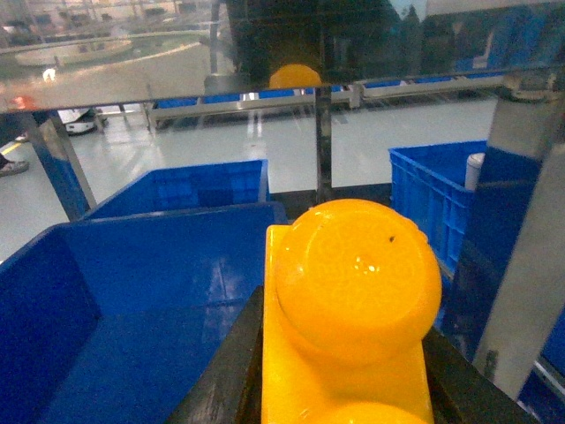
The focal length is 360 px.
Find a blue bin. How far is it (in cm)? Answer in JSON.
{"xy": [218, 185], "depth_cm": 99.7}
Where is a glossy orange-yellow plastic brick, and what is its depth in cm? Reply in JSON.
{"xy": [354, 284], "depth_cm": 6.1}
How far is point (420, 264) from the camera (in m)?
0.06
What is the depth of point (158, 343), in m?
0.53
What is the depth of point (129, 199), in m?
0.81
